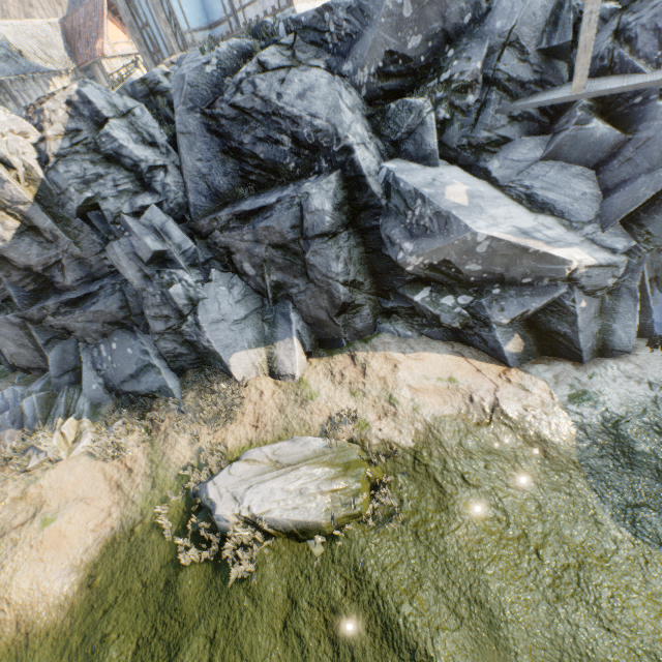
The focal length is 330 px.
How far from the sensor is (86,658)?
6145 mm

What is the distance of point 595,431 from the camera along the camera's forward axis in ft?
25.3

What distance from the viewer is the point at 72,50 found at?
75.4 feet

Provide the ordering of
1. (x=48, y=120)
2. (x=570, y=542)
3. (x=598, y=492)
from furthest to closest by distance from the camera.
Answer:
(x=48, y=120), (x=598, y=492), (x=570, y=542)

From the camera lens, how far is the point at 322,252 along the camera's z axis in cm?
870

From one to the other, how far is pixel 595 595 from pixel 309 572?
190 inches

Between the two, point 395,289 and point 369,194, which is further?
point 395,289

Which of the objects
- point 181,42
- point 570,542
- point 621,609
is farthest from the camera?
point 181,42

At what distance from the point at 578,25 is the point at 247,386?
521 inches

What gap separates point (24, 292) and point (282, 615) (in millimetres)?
11365

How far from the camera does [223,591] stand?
6348 millimetres

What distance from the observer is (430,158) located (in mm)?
9133

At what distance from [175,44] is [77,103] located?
7704 millimetres

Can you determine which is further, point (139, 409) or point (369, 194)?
point (139, 409)

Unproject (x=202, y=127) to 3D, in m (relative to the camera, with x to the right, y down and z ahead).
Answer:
(-3.52, -5.56, 9.05)

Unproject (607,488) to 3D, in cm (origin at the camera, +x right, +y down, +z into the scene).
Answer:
(580, 331, 694)

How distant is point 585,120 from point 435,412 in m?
8.16

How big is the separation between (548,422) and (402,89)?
31.2 feet

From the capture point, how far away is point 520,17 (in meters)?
8.20

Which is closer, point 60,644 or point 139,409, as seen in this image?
point 60,644

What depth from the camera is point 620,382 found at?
8.64 m

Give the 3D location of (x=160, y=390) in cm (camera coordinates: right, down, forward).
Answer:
(-506, 177, 985)

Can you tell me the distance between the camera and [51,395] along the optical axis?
10875 mm
